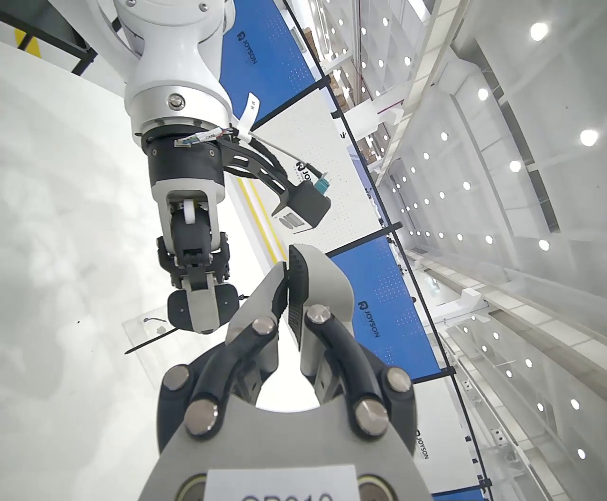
Prompt: What depth does the camera see the surface at x=449, y=285 at? Round it.
Response: 7.0 m

Prompt: Estimate the camera's range to the surface at x=236, y=178. Round it.
Response: 2.0 m

Prompt: How do the surface at x=343, y=251 and the surface at x=59, y=385 compare, which is closer to the camera?
Response: the surface at x=59, y=385

Prompt: What depth would a depth sensor at the camera report for the surface at x=63, y=263? Round it.
Response: 0.2 m

